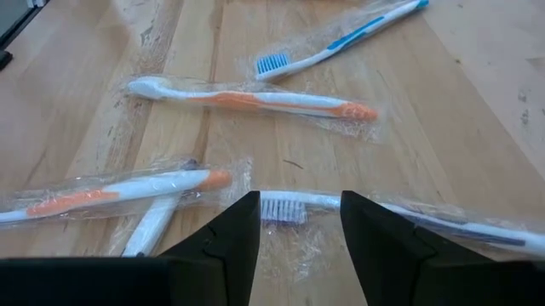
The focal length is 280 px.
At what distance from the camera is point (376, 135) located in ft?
0.56

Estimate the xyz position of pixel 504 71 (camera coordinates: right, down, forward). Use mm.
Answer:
(163, -60, 193)

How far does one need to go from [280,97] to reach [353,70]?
0.214ft

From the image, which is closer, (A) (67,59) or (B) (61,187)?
(B) (61,187)

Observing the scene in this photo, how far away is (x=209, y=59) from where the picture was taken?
23.8cm

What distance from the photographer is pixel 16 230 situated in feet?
0.51

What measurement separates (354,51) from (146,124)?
0.17m

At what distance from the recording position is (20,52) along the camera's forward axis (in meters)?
0.28

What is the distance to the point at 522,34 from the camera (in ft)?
0.70

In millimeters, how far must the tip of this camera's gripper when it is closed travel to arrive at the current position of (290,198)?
32

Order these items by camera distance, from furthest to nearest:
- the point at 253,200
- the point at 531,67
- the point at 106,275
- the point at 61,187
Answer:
1. the point at 531,67
2. the point at 61,187
3. the point at 253,200
4. the point at 106,275

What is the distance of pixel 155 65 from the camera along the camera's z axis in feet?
0.79

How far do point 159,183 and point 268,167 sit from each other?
6.1 centimetres

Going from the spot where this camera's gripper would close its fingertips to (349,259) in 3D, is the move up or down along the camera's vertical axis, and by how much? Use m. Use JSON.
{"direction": "down", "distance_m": 0.030}

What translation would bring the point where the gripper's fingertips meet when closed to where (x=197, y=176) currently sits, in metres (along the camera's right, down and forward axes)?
(-0.051, -0.008, 0.038)

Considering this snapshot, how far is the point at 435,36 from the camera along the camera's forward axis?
225 mm

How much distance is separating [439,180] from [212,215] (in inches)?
4.93

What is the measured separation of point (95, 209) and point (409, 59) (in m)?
0.24

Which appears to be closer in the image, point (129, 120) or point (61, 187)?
point (61, 187)

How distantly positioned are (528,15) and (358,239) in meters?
0.27

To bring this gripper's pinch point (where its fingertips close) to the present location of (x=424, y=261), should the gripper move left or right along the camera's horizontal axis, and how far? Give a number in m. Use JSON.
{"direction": "right", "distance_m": 0.021}

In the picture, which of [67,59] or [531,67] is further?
[67,59]

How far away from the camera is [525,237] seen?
0.386ft

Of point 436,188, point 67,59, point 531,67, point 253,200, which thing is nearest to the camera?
point 253,200

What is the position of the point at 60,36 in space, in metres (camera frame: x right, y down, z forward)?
(-0.228, -0.128, 0.291)

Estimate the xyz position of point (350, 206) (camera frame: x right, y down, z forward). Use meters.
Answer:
(0.026, 0.017, 0.094)

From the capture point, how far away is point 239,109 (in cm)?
19.6
